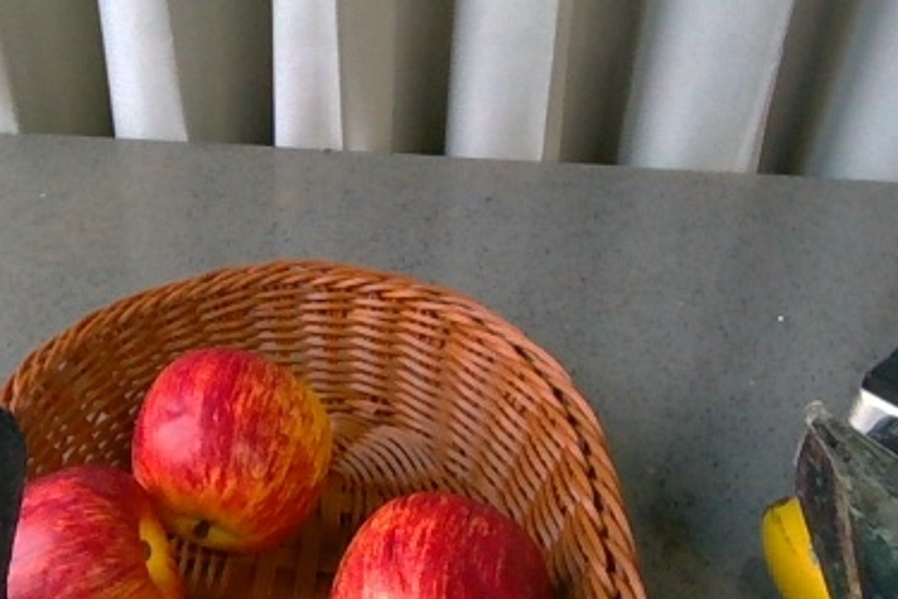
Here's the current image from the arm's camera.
**Question:** What's the forward offset of the wicker basket at 317,288 from the fingertips along the tool axis? Round it. Don't use digits.
**Answer:** twenty-nine centimetres

